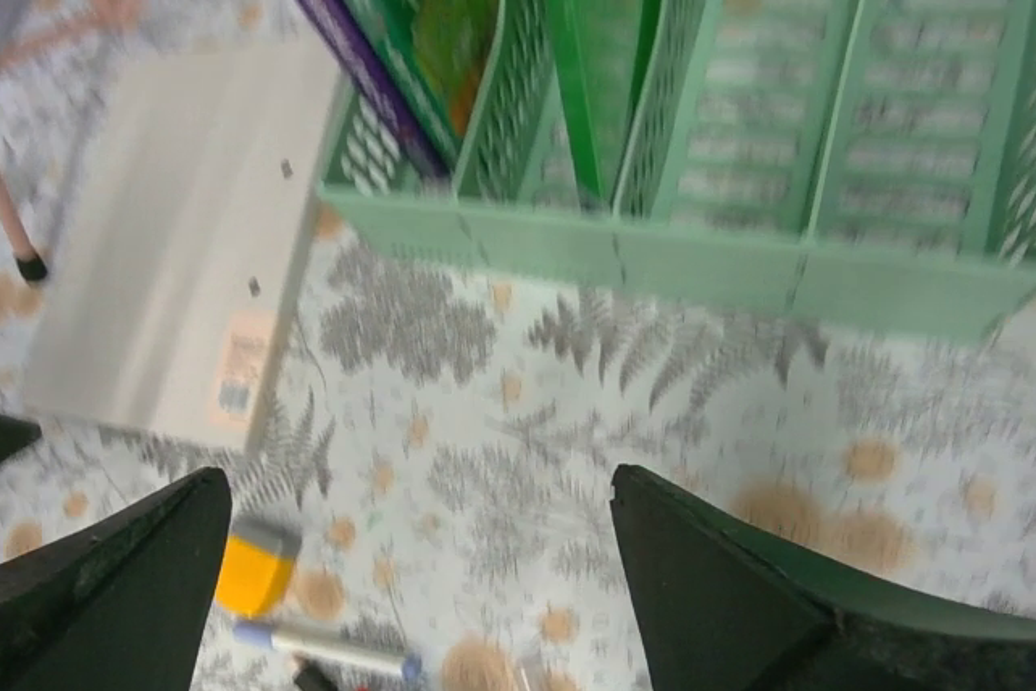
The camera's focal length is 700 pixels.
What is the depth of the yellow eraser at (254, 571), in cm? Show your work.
Real size ≈ 5.5 cm
Endpoints: (240, 614), (270, 525)
Size in the image = √((270 − 240)² + (614 − 525)²) = 94 px
Depth = focal length × real size / size in the image = 700 × 5.5 / 94 = 41.0 cm
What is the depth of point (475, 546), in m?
0.395
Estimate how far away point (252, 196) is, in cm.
49.4
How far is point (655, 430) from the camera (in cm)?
37.3
